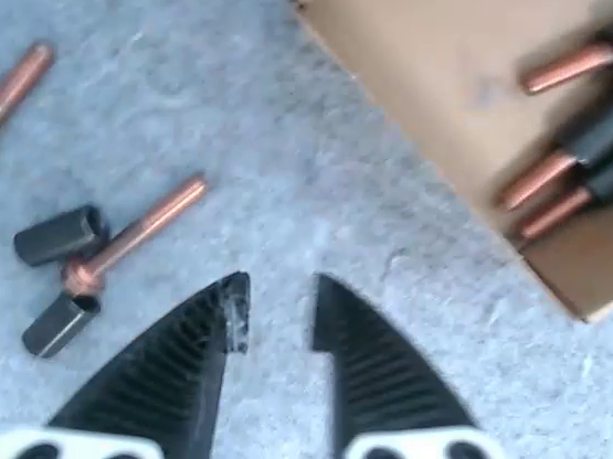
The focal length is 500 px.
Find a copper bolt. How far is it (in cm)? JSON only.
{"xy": [82, 276], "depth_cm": 21.0}
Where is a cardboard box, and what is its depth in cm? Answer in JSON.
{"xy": [435, 14], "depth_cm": 18.6}
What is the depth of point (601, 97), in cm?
19.6
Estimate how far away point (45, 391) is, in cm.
24.6
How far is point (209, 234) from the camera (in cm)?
21.7
